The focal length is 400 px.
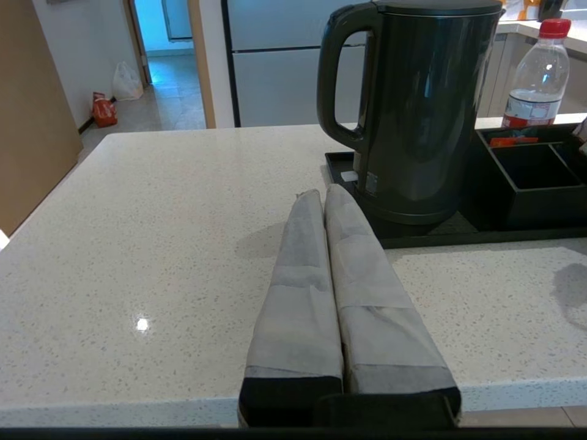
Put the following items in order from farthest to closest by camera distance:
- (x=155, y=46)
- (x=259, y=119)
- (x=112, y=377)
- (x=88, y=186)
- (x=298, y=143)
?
(x=155, y=46) → (x=259, y=119) → (x=298, y=143) → (x=88, y=186) → (x=112, y=377)

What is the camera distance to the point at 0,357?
35.5 centimetres

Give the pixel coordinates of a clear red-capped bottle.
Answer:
(539,74)

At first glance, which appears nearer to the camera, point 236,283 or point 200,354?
point 200,354

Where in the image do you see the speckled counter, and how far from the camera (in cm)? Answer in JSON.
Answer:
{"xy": [139, 244], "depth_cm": 48.9}

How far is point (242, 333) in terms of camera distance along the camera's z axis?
37.0 cm

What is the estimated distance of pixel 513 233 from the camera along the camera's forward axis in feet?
1.543

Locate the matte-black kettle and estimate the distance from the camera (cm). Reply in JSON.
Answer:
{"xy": [420, 109], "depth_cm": 43.5}

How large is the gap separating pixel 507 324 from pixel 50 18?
146.59 inches

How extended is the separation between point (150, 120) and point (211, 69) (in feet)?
6.749

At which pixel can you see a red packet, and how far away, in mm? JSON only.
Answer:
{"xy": [512, 141], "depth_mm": 524}

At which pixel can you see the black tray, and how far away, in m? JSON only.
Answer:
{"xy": [505, 235], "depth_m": 0.471}

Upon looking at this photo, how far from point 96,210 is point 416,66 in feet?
1.490

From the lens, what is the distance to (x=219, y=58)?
1934 millimetres

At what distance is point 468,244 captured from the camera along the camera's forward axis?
47.8 cm

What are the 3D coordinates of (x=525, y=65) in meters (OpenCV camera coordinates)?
(0.311, -0.208, 0.537)

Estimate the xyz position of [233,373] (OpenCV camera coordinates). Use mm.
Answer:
(-51, 131, 336)

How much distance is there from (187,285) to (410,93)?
0.316m

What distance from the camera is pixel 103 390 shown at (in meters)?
0.326

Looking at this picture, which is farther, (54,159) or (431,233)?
(54,159)

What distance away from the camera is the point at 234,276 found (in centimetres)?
43.8

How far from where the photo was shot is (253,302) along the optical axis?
0.403 meters
